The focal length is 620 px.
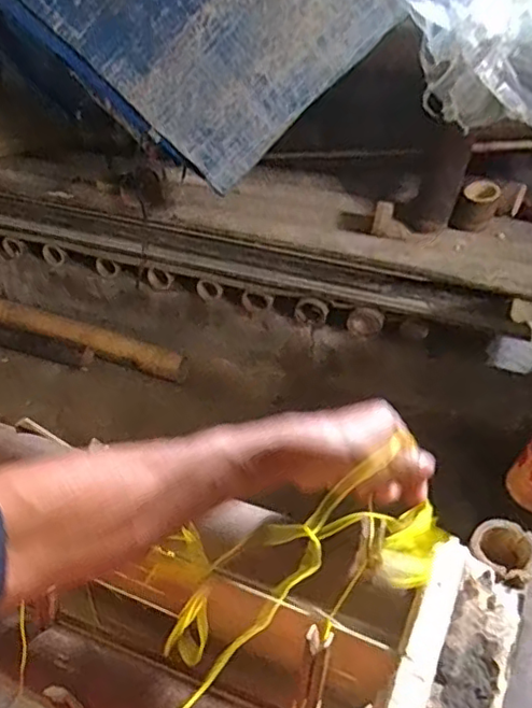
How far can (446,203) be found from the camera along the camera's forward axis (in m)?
1.396

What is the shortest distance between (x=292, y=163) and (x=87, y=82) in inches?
19.28

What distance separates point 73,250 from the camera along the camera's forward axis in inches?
64.11

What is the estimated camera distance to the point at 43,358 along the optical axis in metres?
1.680

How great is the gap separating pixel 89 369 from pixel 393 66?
3.328 feet

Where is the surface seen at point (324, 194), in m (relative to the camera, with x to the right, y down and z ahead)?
(0.110, -0.352, 1.520)

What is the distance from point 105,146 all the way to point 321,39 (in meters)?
0.667

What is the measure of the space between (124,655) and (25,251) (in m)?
1.530

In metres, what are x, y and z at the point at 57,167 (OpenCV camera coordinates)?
(-0.550, -0.469, 1.566)

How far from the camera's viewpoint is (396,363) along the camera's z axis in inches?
61.02

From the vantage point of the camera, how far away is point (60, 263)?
1.655 meters

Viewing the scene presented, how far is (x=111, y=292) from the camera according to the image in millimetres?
1679

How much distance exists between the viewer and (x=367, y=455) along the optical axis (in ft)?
1.304

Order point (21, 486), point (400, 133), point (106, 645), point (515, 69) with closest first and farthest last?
point (21, 486), point (106, 645), point (515, 69), point (400, 133)

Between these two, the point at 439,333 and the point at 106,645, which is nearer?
the point at 106,645

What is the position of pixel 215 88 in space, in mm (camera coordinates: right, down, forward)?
(-109, -470, 1181)

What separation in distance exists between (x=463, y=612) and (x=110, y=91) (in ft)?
3.698

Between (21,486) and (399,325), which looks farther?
(399,325)

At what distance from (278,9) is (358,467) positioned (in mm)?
1020

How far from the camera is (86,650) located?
1.212ft

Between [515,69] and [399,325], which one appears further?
[399,325]

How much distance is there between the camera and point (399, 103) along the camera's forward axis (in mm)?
1386

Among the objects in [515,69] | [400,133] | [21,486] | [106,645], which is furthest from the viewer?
[400,133]
